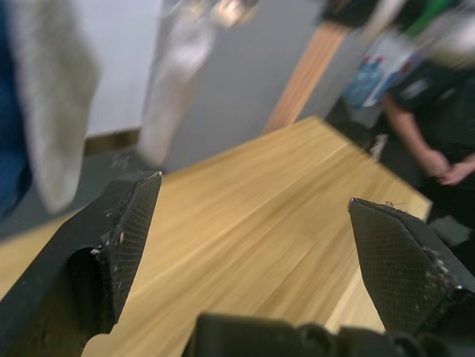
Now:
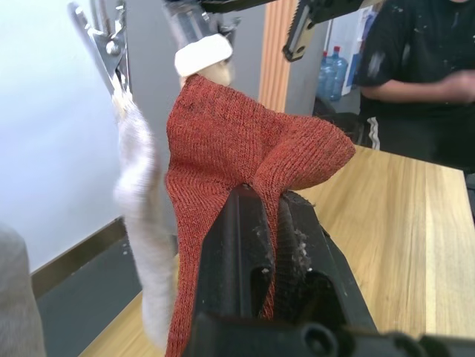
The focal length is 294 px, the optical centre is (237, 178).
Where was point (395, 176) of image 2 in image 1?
[376, 185]
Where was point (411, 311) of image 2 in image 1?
[341, 277]
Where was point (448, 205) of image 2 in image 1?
hidden
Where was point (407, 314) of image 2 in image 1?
[337, 278]
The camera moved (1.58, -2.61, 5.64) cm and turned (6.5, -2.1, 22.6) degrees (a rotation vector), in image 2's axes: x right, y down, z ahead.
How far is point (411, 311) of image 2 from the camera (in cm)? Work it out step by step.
Same point in image 1: (341, 277)
Lens distortion: small
With the camera's turn undone = (341, 277) rotated by (-6.5, 2.1, -22.6) degrees = (396, 263)
Parallax in y = 263 - 311 = -48 px
Pixels from centre = 263 - 178 = 85 px
Depth = (focal length · move down - pixels from centre · move ahead) / parallax = (294 · (-2.61) - 85 · 5.64) / (-48) = (-767.34 - 479.4) / (-48) = -1246.74 / (-48) = 26.0 cm
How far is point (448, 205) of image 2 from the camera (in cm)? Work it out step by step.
Same point in image 1: hidden, so can't triangulate
Estimated depth ≈ 36.6 cm
